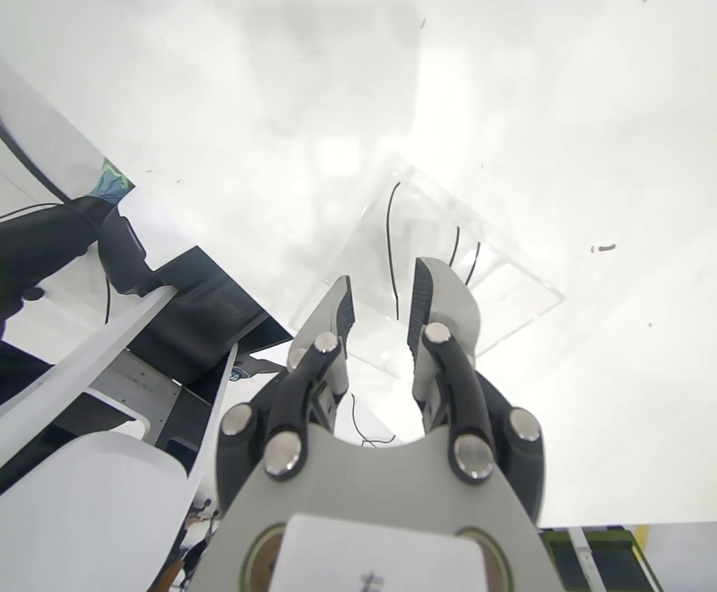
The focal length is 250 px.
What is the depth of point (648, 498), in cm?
31.8
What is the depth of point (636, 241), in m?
0.14
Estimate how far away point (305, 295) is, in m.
0.17
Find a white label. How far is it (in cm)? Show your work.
Location: (322, 554)
Edges: (279, 553), (482, 553)
Size in the image = 482 - 279 = 203 px
Physical size ≈ 3.6 cm
Distance from the camera = focal length * physical size / size in the image = 250 * 3.6 / 203 = 4.4 cm
